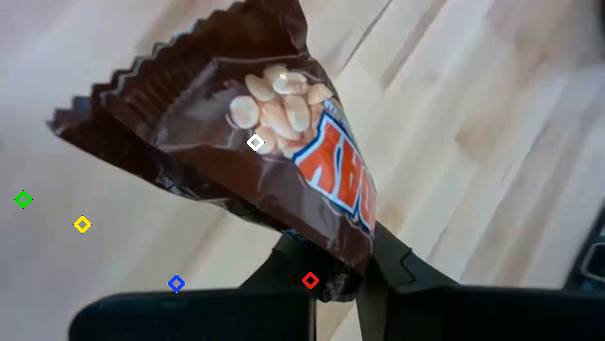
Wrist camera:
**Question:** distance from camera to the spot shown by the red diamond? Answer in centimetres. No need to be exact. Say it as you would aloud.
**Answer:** six centimetres

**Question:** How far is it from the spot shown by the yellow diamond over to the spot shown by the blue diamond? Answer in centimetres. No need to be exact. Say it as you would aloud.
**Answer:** eight centimetres

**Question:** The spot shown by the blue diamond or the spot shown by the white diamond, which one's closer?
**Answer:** the spot shown by the white diamond

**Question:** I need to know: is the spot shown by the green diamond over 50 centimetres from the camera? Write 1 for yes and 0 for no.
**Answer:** 0

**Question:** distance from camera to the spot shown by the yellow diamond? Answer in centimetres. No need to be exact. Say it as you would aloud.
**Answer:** twenty-one centimetres

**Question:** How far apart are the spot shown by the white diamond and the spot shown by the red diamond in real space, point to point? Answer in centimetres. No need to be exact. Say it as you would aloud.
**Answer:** three centimetres

